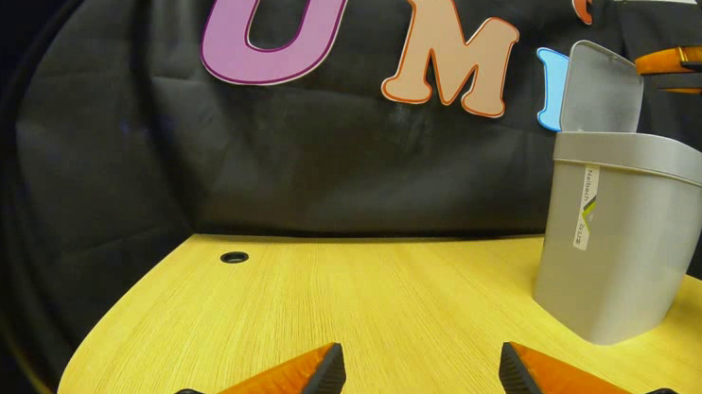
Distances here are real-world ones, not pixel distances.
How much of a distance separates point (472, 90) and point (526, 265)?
42.8cm

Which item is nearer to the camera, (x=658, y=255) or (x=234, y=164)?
(x=658, y=255)

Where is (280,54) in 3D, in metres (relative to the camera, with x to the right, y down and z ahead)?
(-0.136, -0.280, 0.467)

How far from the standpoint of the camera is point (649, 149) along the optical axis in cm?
18.3

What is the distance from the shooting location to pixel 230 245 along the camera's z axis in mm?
586

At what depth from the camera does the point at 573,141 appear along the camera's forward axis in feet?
0.937

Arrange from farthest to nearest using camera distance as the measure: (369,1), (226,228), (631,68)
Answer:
1. (226,228)
2. (369,1)
3. (631,68)

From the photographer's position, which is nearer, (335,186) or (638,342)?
(638,342)

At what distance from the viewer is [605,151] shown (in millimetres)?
237

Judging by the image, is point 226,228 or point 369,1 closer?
point 369,1

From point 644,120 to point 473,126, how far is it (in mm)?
754

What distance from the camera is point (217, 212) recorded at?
22.79 inches

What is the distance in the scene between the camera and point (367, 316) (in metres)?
0.345

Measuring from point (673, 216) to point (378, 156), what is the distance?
1.616 ft

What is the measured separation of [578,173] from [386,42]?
0.416m

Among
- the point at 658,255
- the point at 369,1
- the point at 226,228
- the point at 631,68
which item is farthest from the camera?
the point at 226,228

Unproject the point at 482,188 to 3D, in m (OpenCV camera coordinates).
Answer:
(0.287, -0.025, 0.619)

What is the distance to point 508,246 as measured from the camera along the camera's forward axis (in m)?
0.618

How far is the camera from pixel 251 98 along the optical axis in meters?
0.496

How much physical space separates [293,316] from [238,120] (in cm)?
38.5

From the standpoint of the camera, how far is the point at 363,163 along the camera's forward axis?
573mm

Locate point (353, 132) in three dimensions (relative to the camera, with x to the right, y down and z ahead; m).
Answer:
(0.001, -0.134, 0.547)

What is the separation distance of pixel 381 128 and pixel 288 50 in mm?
241
